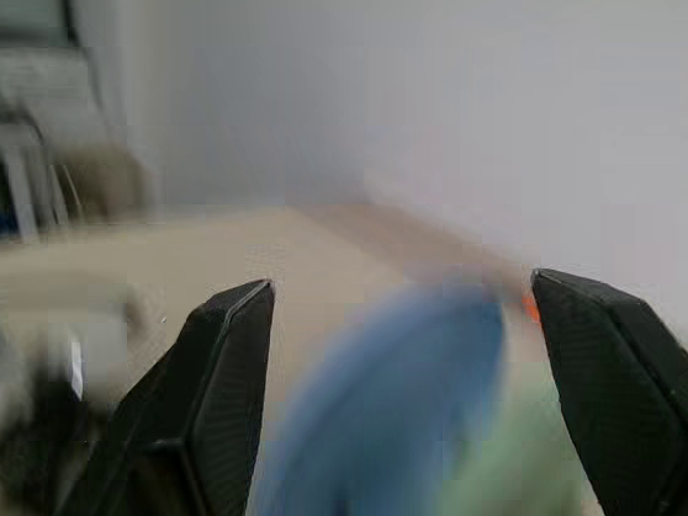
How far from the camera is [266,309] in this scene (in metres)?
0.096

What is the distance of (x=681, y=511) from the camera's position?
58mm

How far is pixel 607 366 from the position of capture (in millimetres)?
69

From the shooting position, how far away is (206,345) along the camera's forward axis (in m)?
0.070

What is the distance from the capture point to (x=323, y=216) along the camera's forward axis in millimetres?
841

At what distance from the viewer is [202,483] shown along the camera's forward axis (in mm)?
61

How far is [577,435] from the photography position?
3.14 inches

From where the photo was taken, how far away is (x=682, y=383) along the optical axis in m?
0.061
